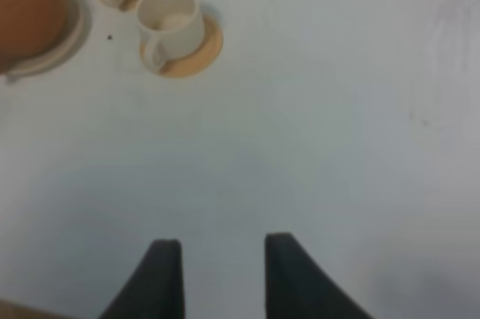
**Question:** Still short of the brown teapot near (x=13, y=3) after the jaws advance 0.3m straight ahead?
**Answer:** yes

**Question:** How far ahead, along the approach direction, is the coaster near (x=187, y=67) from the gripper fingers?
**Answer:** about 352mm

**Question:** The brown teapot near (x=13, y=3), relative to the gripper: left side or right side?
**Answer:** left

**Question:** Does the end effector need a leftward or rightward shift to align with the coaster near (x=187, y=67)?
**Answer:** left

